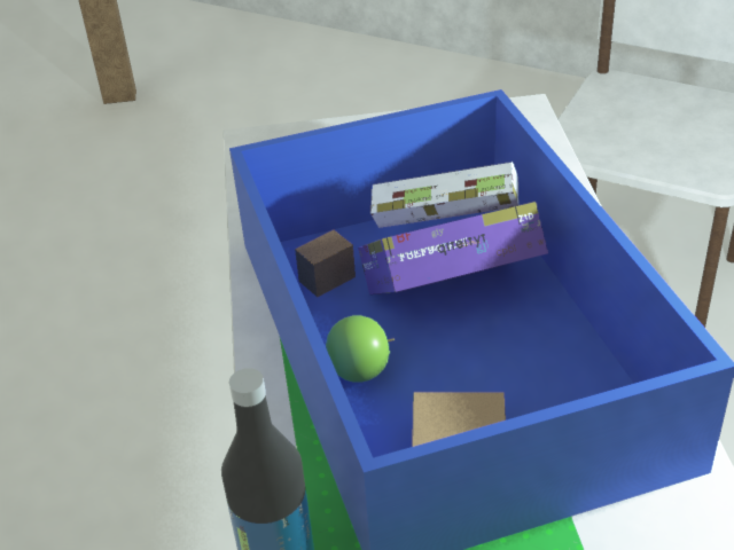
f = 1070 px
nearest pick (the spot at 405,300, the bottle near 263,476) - the bottle near 263,476
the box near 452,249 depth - 1.33 meters
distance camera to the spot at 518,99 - 1.84 meters
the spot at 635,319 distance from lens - 1.26 meters
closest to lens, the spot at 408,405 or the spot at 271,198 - the spot at 408,405
